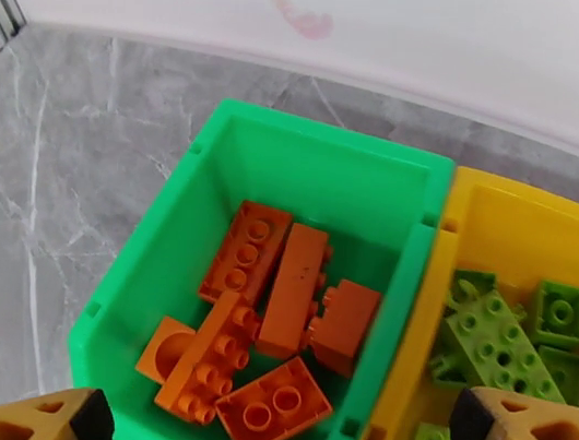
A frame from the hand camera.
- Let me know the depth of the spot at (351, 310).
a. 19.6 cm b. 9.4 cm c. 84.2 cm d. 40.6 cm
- a
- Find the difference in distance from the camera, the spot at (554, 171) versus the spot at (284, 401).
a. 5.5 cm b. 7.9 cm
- b
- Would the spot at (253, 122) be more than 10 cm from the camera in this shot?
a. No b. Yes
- b
